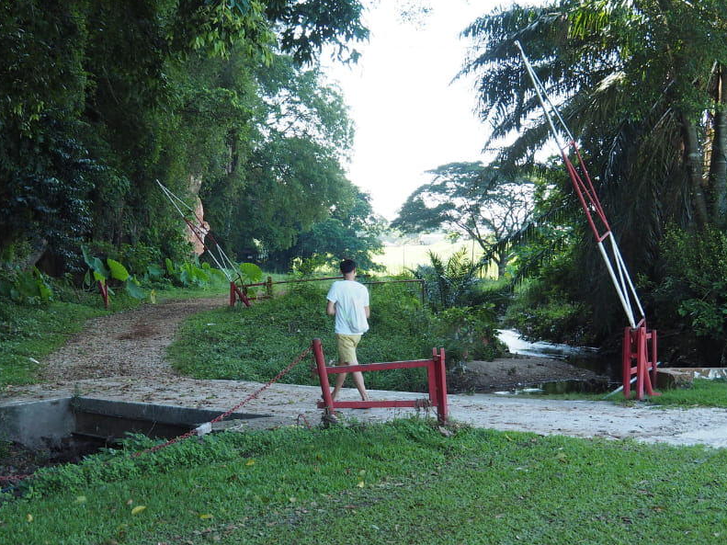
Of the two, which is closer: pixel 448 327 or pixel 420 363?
pixel 420 363

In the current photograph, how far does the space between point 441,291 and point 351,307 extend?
14341mm

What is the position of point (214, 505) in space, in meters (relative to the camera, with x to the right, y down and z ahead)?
(-1.00, 1.56, 5.40)

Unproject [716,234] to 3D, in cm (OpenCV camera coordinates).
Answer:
(683, -72, 1628)

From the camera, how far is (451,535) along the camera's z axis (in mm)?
4810

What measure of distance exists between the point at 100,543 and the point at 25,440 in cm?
501

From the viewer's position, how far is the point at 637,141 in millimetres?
18954

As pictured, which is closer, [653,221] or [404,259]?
[653,221]

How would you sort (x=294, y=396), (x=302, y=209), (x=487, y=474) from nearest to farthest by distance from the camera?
(x=487, y=474), (x=294, y=396), (x=302, y=209)

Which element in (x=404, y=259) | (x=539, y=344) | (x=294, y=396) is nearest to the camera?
(x=294, y=396)

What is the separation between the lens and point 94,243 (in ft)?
77.3

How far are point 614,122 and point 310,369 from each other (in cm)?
902

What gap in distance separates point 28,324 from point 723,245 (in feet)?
44.2

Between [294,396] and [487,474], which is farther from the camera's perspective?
[294,396]

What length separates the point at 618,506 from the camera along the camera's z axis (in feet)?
17.5

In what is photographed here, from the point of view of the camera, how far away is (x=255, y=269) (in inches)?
1071

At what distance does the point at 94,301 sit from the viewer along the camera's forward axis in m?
21.3

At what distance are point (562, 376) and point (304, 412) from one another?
9.21m

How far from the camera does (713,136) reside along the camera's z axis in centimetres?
1778

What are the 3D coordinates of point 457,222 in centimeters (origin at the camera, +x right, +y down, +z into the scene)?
(581, -306, 5177)

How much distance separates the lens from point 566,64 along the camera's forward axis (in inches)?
784

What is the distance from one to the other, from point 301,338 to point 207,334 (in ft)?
6.33

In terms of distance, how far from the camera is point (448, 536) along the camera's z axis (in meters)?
4.80
